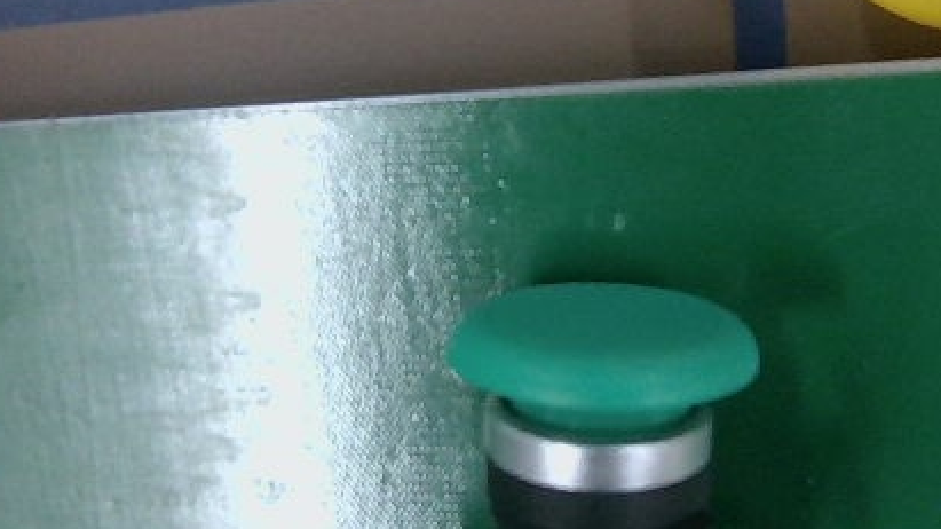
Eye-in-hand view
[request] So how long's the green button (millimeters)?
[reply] ~39 millimeters
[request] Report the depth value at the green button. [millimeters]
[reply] ~129 millimeters
